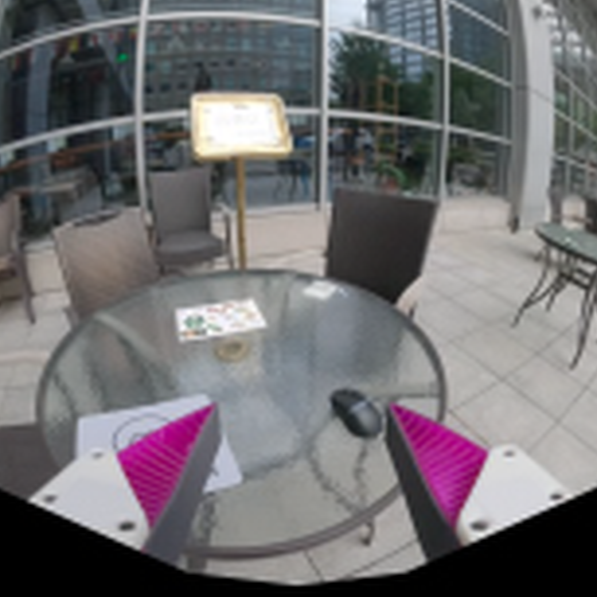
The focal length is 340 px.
[request] How far is the lectern-like sign board at 239,126 from where the picture was taken (m)? A rough figure will do. Leave out the unit.
[reply] 1.3
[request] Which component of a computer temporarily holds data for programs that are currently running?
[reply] Random-access memory (RAM).
[request] Check which of the small dark mouse at 357,415 and the white printed sheet at 220,321 is farther from the camera.
[reply] white printed sheet
[request] I need to know: is the spot at pixel 200,146 over 2 metres from the camera? (Y/N)
[reply] N
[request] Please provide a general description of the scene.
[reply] A glass-topped table with several items on it stands on a tiled floor, with chairs arranged around it. Behind it are a sign on a stand and a large wall of glass panels. The two fingers of a gripper extend into view from the bottom of the photo.
[request] How much farther from the viewer is the spot at pixel 72,44 than the spot at pixel 72,423 (m)? A rough figure will do. Leave out the unit.
[reply] 1.3
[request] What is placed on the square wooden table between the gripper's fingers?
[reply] The table is actually round with a glass top, and a computer mouse and some printed sheets are on it.
